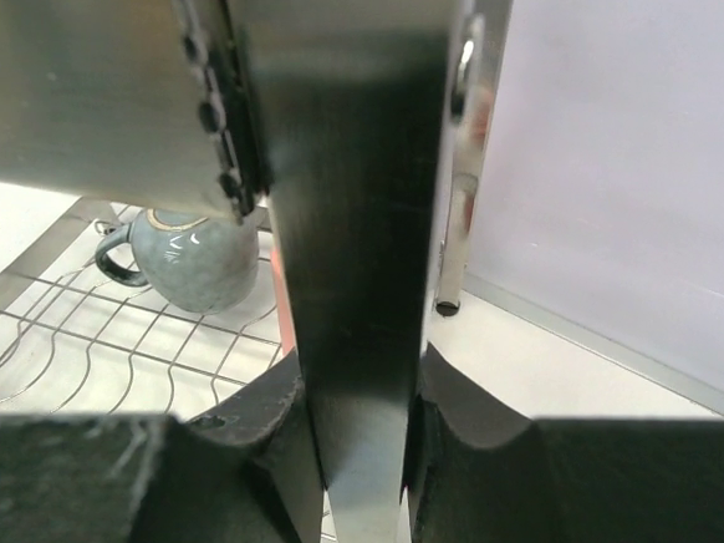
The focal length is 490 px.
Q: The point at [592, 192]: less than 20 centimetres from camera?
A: nope
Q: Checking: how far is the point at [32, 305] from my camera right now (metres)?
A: Approximately 0.500 metres.
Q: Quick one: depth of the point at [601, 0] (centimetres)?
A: It's roughly 28.1 centimetres from the lens.
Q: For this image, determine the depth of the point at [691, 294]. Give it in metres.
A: The camera is 0.367 metres from the point at [691, 294].
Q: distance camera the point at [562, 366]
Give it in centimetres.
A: The camera is 42.0 centimetres from the point at [562, 366].
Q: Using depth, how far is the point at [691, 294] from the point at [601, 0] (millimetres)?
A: approx 228 millimetres
